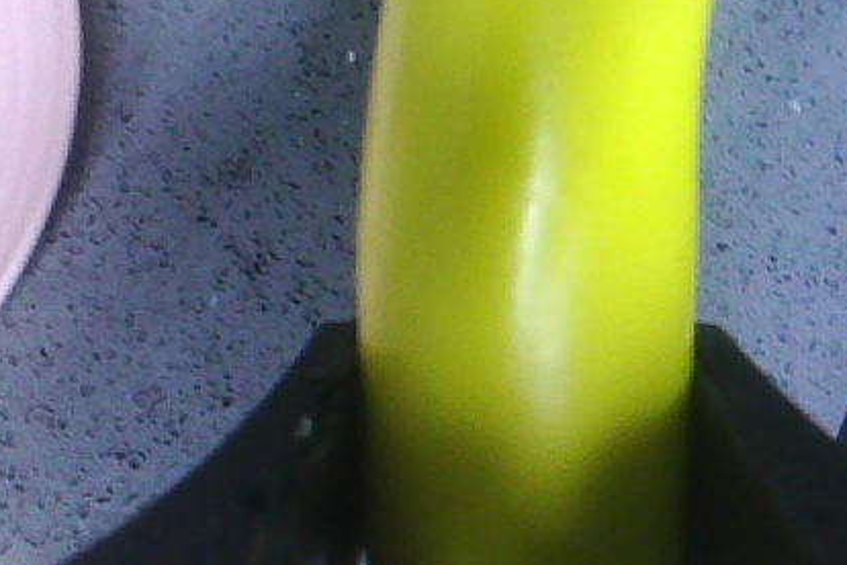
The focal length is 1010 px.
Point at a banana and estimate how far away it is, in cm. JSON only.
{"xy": [528, 201], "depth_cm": 9.6}
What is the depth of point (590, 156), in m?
0.097
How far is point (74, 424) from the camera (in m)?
0.223
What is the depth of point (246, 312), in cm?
23.1
